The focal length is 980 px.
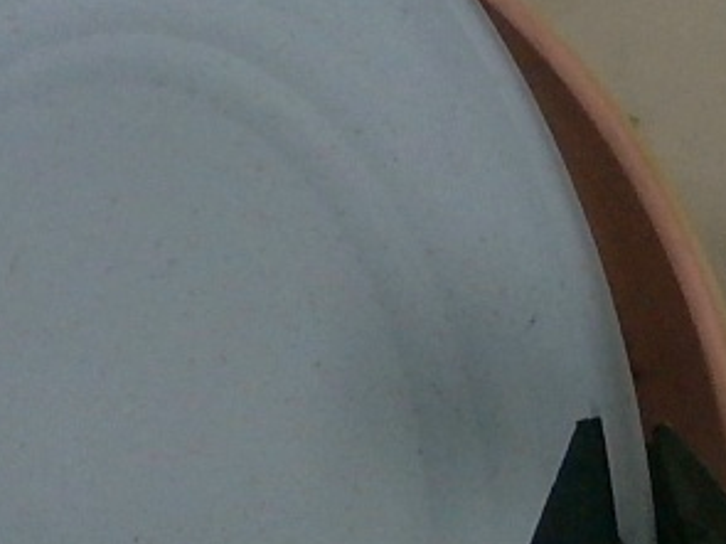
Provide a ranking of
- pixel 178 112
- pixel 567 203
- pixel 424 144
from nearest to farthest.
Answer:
1. pixel 567 203
2. pixel 424 144
3. pixel 178 112

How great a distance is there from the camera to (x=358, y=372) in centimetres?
13.2

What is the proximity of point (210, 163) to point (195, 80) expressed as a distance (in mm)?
14

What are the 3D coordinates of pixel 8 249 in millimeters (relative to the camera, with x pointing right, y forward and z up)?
(-58, 171, 4)

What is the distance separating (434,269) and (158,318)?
0.154ft

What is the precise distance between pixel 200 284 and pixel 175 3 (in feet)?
0.142

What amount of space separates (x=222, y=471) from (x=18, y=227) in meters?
0.058

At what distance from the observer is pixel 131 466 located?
0.150 m

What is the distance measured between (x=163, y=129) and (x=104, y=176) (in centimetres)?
1.3

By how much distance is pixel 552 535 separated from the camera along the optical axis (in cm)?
8.3

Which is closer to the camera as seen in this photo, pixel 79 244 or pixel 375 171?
pixel 375 171

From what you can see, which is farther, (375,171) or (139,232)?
(139,232)

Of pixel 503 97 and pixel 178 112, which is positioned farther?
pixel 178 112

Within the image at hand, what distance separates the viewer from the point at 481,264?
0.391 ft

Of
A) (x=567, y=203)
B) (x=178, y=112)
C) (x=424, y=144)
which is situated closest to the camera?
(x=567, y=203)

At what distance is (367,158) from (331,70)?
0.013 metres

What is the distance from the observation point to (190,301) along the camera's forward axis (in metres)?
0.148

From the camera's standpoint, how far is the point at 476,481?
12.2 centimetres

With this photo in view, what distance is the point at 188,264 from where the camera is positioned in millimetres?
149

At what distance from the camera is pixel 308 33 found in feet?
0.444

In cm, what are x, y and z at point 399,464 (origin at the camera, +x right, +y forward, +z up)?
(0.5, 12.8, -2.5)

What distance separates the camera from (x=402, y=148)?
0.415ft

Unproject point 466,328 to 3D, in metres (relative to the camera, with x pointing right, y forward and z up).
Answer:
(0.013, 0.122, -0.007)
